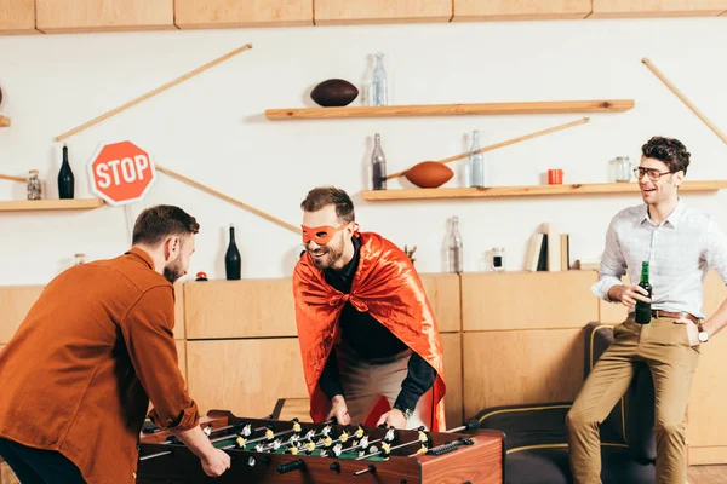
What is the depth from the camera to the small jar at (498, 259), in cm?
498.4
